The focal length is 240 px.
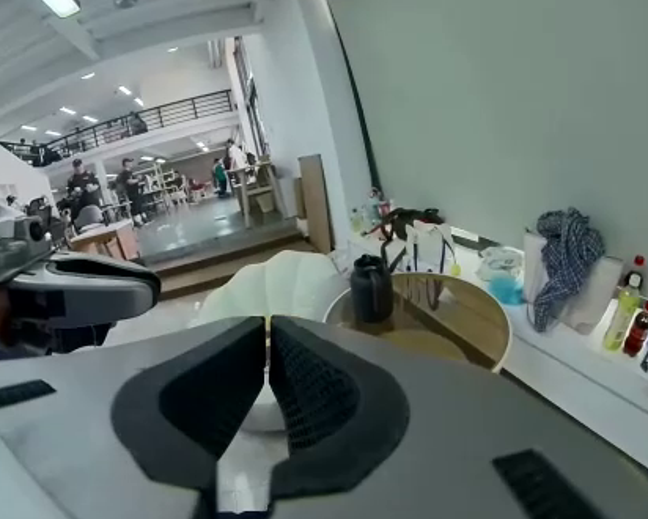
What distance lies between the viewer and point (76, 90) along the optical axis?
9.132 feet

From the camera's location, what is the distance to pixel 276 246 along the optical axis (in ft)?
8.66

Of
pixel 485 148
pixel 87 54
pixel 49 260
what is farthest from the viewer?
pixel 87 54

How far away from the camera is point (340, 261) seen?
5.299 feet

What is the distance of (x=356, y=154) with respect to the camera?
166.5cm

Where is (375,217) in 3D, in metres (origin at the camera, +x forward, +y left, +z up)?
(1.757, -0.380, 0.296)

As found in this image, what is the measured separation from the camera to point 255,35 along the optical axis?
7.010 feet

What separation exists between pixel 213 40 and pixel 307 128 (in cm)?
169.6

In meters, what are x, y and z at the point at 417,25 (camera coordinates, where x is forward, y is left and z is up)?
(0.788, -0.518, 1.043)

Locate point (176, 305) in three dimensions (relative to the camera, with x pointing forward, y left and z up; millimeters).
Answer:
(1943, 1311, -483)

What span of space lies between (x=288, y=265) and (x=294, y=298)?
0.20 m

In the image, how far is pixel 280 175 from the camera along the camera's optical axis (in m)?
3.40

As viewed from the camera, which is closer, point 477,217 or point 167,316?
point 477,217

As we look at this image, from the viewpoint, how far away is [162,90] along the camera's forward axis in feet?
12.67

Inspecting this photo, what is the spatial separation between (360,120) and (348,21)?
71.5 cm

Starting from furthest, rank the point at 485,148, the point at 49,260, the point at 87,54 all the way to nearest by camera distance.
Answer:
the point at 87,54, the point at 485,148, the point at 49,260

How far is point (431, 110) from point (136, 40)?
117.81 inches

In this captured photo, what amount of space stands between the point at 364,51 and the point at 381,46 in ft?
0.62

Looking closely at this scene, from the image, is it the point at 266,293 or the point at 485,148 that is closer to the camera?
the point at 485,148

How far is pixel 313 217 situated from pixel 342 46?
161.4 cm

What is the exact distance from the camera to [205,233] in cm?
299.1

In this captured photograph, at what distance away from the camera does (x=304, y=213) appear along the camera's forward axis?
108.21 inches

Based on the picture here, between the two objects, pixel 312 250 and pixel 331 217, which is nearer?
pixel 331 217
